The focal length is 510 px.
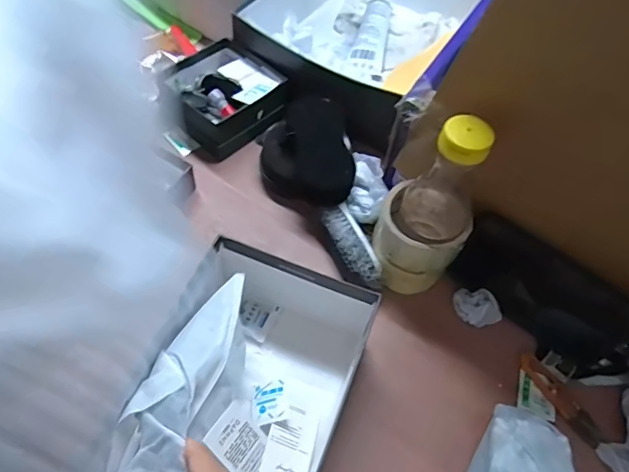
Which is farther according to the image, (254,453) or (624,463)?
(624,463)

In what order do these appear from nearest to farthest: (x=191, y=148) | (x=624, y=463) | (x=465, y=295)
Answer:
(x=624, y=463), (x=465, y=295), (x=191, y=148)

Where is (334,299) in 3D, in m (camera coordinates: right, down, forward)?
(0.020, 0.064, 0.518)

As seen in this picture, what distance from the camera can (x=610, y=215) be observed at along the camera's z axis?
45.4 cm

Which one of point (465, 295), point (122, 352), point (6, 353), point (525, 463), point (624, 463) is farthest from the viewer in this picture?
point (465, 295)

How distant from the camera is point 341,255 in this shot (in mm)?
533

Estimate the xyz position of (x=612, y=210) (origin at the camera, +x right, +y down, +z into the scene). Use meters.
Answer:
(0.254, -0.021, 0.451)

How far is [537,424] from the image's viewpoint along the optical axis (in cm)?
43.9

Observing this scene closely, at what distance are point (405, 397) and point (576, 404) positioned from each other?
161 mm

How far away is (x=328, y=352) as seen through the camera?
0.50m

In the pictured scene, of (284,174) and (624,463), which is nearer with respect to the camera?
(624,463)

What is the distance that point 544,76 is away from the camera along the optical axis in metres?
0.39

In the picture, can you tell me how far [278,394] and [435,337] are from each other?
177mm

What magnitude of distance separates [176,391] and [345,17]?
651 millimetres

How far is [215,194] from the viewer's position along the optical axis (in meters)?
0.60

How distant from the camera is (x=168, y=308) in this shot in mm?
400

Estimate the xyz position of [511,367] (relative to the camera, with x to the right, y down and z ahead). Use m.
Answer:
(0.192, 0.129, 0.507)

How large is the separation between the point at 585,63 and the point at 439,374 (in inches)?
11.69

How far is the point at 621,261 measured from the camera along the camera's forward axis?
0.47 m

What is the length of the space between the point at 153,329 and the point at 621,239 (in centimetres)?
40.6

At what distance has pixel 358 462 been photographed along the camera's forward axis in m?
0.45

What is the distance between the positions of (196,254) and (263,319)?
11.4 cm

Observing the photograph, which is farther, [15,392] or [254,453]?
[254,453]
